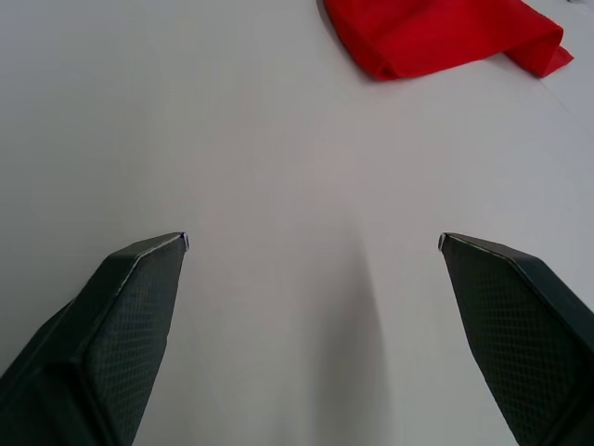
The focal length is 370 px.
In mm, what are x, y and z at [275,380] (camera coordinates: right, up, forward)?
(-6, -42, 96)

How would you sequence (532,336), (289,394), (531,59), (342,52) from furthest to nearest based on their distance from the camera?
(531,59) > (342,52) > (289,394) > (532,336)

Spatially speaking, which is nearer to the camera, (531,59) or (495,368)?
(495,368)

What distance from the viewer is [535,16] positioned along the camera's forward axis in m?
0.260

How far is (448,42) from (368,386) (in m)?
0.223

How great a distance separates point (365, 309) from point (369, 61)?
0.424 feet

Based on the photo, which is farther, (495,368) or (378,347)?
(378,347)

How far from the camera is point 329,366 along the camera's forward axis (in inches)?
4.07

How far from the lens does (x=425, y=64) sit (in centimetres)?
21.3

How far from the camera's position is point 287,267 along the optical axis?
0.114 m

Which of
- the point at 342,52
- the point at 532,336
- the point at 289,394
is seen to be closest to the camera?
the point at 532,336

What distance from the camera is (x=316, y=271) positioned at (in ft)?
0.384

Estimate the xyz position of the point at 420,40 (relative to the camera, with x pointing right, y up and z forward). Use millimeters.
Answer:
(74, 108, 216)

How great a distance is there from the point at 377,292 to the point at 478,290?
0.140ft

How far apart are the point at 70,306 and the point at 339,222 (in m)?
0.087

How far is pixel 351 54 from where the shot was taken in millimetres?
193

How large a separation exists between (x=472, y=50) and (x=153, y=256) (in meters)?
0.263

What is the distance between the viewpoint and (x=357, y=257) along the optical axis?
0.124 m

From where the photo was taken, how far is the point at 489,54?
0.263m

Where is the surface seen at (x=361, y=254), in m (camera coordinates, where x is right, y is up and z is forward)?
(0.022, -0.012, 0.125)

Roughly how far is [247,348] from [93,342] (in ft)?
0.158

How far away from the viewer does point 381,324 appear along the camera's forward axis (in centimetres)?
11.4

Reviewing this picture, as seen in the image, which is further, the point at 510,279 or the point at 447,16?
the point at 447,16
